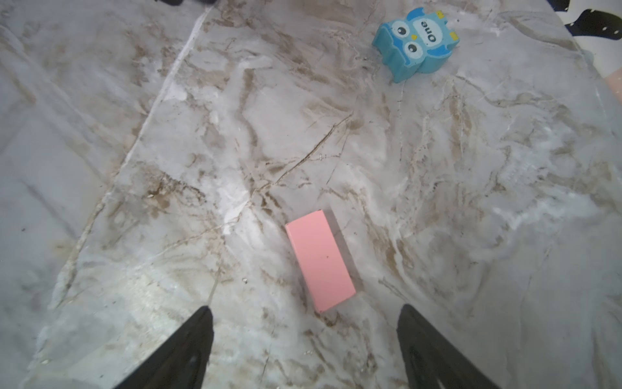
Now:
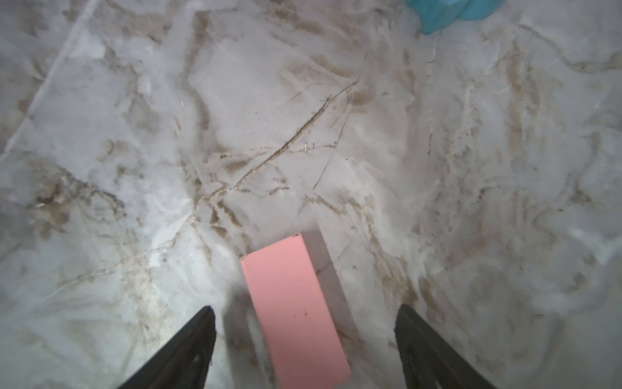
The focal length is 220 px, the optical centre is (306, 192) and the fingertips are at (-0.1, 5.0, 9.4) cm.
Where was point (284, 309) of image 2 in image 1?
[314, 254]
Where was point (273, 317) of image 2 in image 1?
[307, 258]
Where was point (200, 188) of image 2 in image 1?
[253, 184]
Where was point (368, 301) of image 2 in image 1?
[364, 255]
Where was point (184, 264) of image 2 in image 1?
[245, 232]
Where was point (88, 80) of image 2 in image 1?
[177, 115]
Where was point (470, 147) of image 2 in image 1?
[427, 156]
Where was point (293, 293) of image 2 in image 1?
[319, 245]
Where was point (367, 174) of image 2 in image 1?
[361, 174]
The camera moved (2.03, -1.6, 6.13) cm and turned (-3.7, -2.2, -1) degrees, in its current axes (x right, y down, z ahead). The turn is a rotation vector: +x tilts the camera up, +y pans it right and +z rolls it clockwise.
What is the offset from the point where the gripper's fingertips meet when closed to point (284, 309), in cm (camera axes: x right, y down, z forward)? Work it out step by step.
In image 1: (314, 254)
Lens distortion: small
With the camera's turn undone = (314, 254) rotated by (3.7, 2.2, 1) degrees = (321, 239)
Parallax in y = 239 - 309 = -70 px
Pixels from centre = 239 - 192 = 47 px
Depth = (focal length * move down - pixels from centre * move ahead) / parallax = (220 * (-1.6) - 47 * 6.13) / (-70) = (-352 - 288.11) / (-70) = -640.11 / (-70) = 9.1 cm
Right of the camera: about -0.9 cm
Down from the camera: about 4.6 cm
From the fingertips = (right, down, depth) - fingertips = (-0.9, 4.6, 9.1) - (-0.1, 5.0, 9.4) = (-0.8, -0.4, -0.3) cm
Is that point where the fingertips would close? yes
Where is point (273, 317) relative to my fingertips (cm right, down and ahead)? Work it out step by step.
In image 1: (307, 258)
Lens distortion: small
With the camera's turn undone = (307, 258) rotated by (3.7, 2.2, 1) degrees = (314, 243)
Parallax in y = 243 - 317 = -74 px
Pixels from centre = 243 - 192 = 51 px
Depth = (focal length * move down - pixels from centre * move ahead) / parallax = (220 * (-1.6) - 51 * 6.13) / (-74) = (-352 - 312.63) / (-74) = -664.63 / (-74) = 9.0 cm
Right of the camera: about -1.3 cm
Down from the camera: about 4.8 cm
From the fingertips = (right, down, depth) - fingertips = (-1.3, 4.8, 9.0) - (-0.1, 5.0, 9.4) = (-1.2, -0.2, -0.4) cm
Is that point where the fingertips would close? yes
